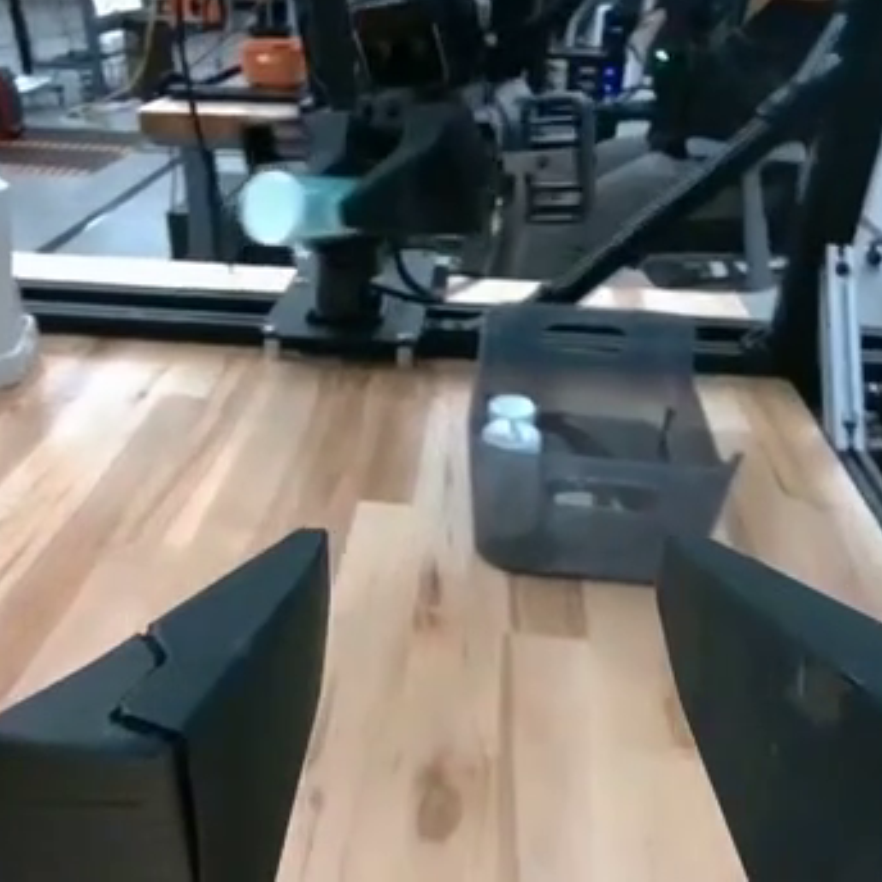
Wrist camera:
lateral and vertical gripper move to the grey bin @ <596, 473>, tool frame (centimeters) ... right 6.9, down 10.7
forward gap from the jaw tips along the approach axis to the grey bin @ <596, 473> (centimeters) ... 28.5
